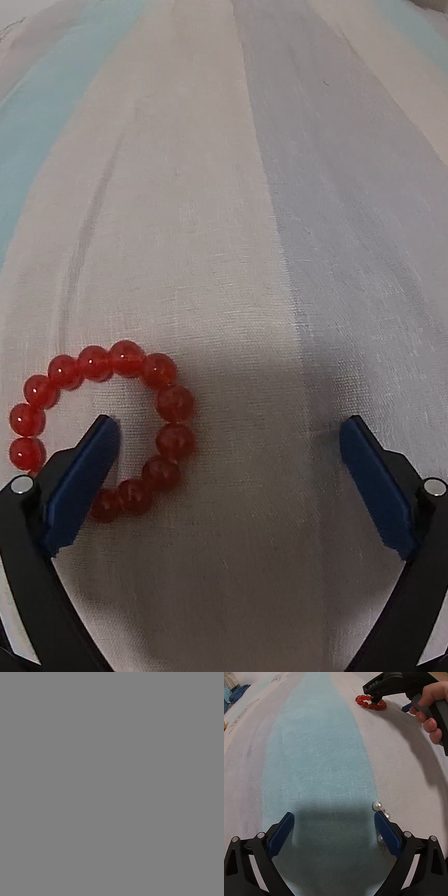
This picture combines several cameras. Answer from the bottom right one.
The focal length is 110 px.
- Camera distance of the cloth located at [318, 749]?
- ~0.128 m.
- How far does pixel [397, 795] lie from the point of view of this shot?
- ~0.108 m.
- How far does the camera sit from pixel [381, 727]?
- ~0.145 m.
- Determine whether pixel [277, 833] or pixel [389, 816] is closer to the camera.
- Pixel [277, 833].
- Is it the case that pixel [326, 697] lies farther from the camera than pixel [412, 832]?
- Yes.
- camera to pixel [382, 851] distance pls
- ~0.088 m.
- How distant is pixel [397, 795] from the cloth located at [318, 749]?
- ~0.112 m.
